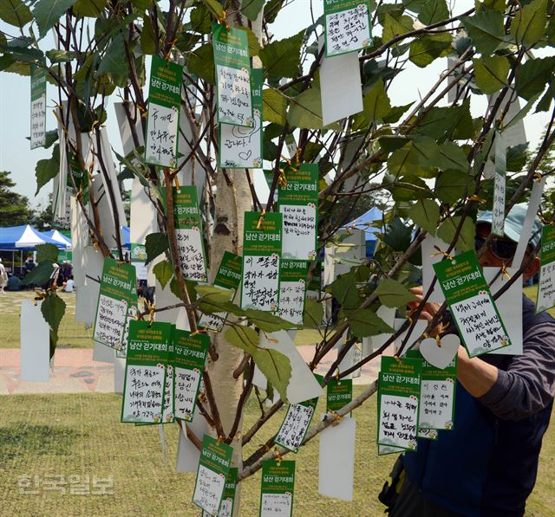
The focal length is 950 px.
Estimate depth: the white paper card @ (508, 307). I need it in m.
Approx. 1.301 m
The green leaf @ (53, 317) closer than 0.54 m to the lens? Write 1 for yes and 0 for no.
0
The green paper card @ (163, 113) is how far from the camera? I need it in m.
Approx. 1.199 m
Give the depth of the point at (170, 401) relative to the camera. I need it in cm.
Approx. 128.7 cm
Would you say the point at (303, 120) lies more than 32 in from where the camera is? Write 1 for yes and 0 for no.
1
